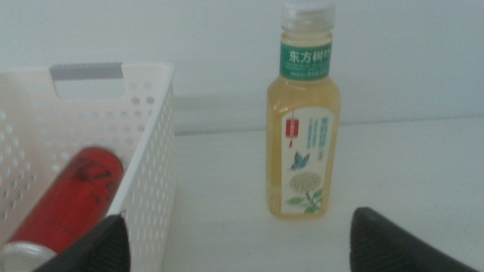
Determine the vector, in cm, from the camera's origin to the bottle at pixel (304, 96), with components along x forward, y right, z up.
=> [29.2, 6.2, 3.8]
